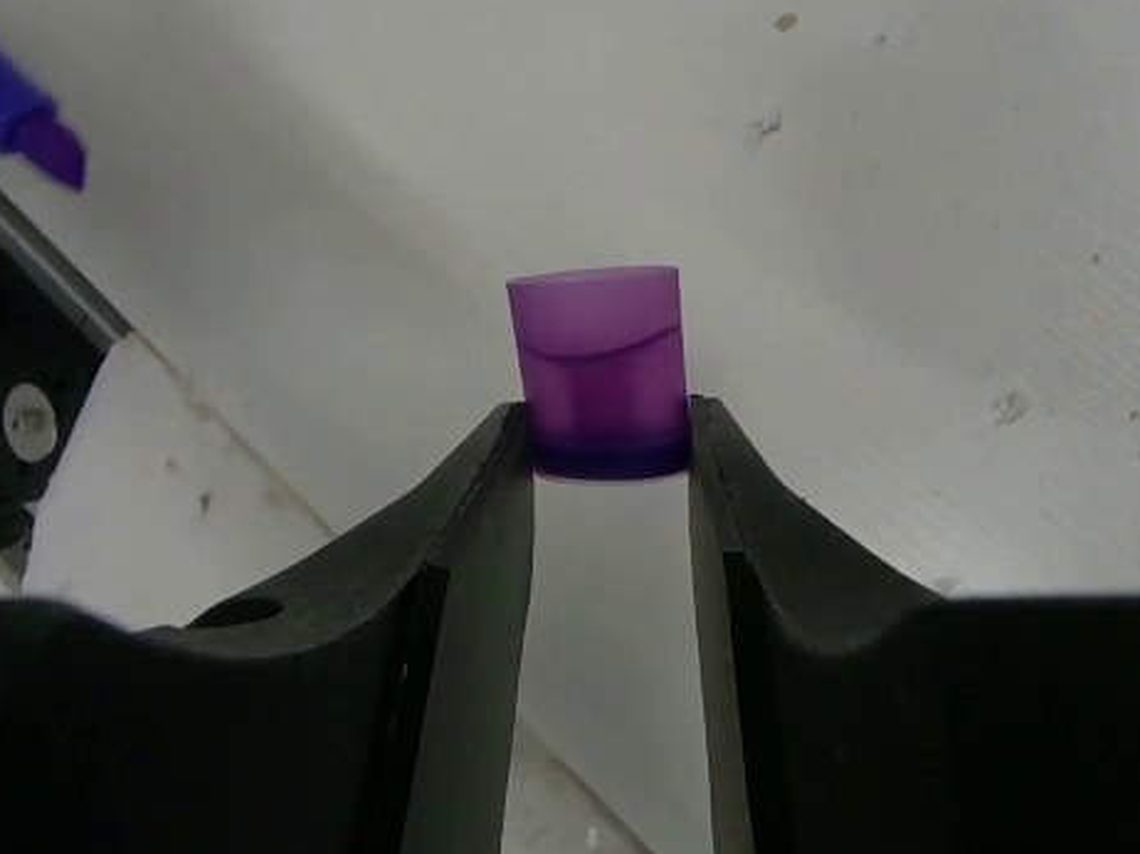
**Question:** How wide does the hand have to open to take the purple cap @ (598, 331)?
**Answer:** Edge to edge, the purple cap @ (598, 331) spans 2.4 centimetres.

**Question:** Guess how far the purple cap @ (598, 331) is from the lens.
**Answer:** From where the picture was taken, the purple cap @ (598, 331) is about 14.0 centimetres away.

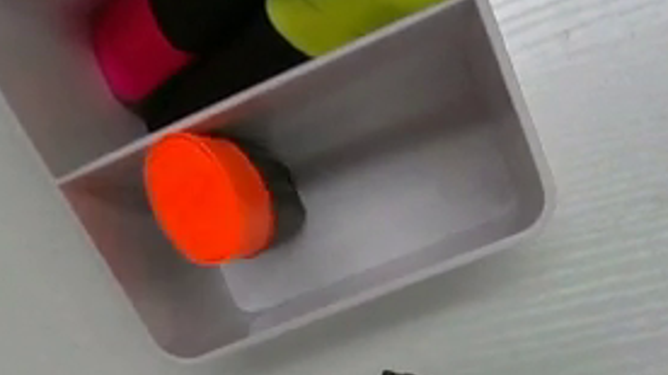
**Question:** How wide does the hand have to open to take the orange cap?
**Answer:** Edge to edge, the orange cap spans 2.4 centimetres.

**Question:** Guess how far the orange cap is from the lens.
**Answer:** From where the picture was taken, the orange cap is about 20.3 centimetres away.

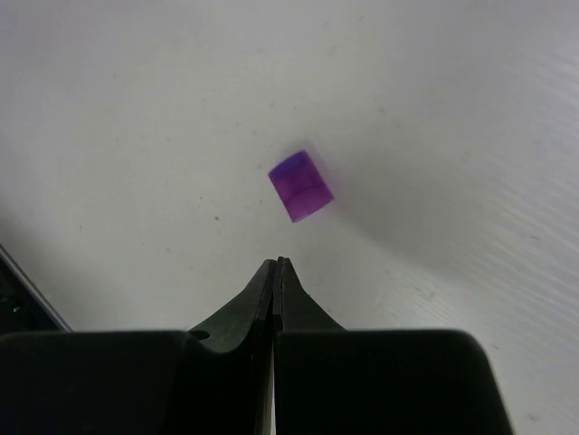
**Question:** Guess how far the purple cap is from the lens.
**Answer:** From where the picture was taken, the purple cap is about 18.4 centimetres away.

